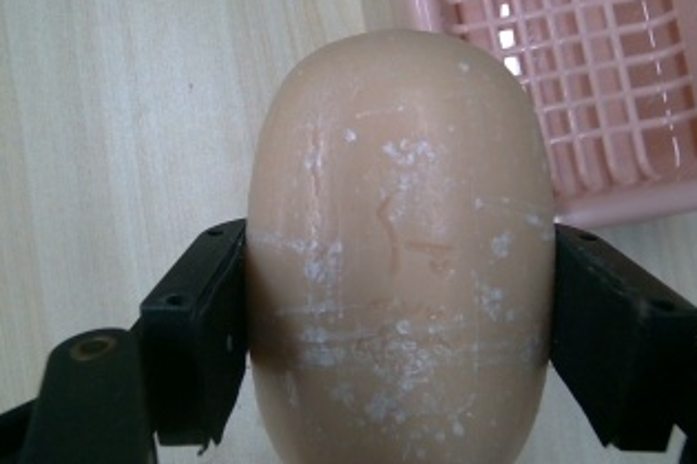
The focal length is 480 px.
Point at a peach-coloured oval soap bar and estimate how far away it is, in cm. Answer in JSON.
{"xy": [401, 224], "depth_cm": 7.2}
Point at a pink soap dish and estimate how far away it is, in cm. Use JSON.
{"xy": [611, 27], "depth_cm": 14.5}
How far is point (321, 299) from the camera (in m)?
0.07
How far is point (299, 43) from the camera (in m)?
0.17
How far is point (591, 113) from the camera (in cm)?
14.4
